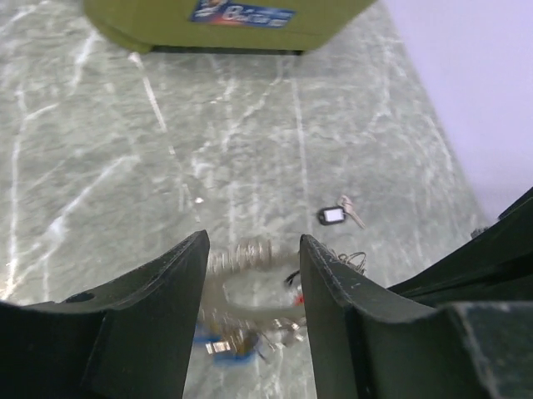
fingertip-to-little key near (333, 217) lateral offset ... Right by 9.0 cm
the little key near (333, 217) forward distance from tips along the gripper's axis ... 16.7 cm
